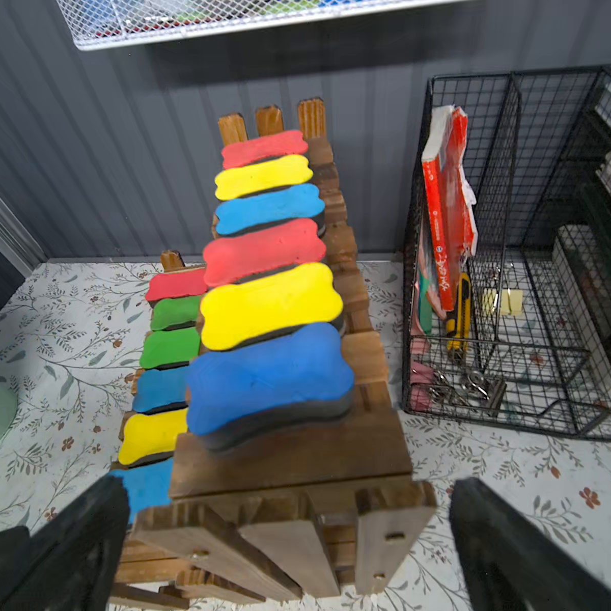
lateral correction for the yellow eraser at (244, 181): left
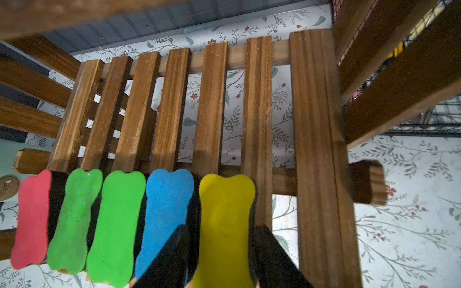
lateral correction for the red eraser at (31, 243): left
